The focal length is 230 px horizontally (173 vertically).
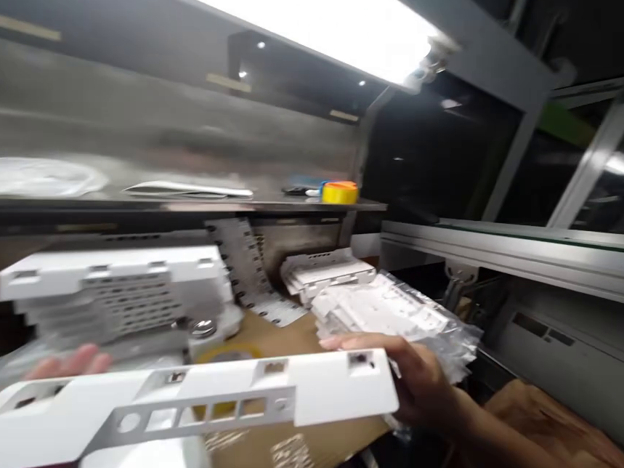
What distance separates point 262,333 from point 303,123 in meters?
0.690

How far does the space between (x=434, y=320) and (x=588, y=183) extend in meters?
0.795

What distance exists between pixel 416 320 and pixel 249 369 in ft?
1.164

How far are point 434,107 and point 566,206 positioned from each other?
1.028 meters

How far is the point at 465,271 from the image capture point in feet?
1.936

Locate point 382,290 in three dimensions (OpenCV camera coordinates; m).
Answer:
(0.170, 0.180, 0.532)

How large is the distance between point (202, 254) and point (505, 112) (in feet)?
4.919

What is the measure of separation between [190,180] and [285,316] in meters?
0.497

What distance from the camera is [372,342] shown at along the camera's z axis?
0.186m

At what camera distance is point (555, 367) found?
2.577ft

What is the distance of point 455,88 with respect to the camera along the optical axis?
3.308 ft

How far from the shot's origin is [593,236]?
563 mm

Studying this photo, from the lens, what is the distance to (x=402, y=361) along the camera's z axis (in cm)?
17.6

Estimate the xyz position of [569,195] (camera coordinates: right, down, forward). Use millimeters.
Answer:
(871, -173, 590)

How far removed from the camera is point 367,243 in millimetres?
1000

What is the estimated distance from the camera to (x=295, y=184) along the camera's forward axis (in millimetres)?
673

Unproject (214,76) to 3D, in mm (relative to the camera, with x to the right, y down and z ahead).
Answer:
(-192, -424, 500)

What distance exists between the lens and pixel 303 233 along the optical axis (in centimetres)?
76.8
